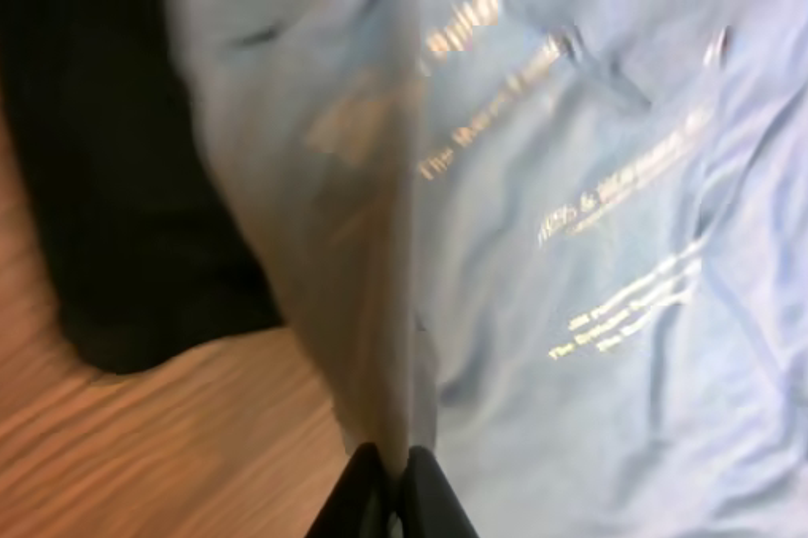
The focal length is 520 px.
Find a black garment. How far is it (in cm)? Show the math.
Location: (161, 287)
Opposite edges: (29, 196), (193, 142)
Size in pixels = √((193 − 29)² + (196 − 142)²) = 173 px
True size ≈ 6.3 cm
Depth = focal length × true size ÷ size in pixels = 520 × 6.3 ÷ 173 = 18.9 cm
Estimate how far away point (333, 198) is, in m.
0.196
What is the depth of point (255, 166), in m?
0.193
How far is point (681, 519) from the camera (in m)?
0.283
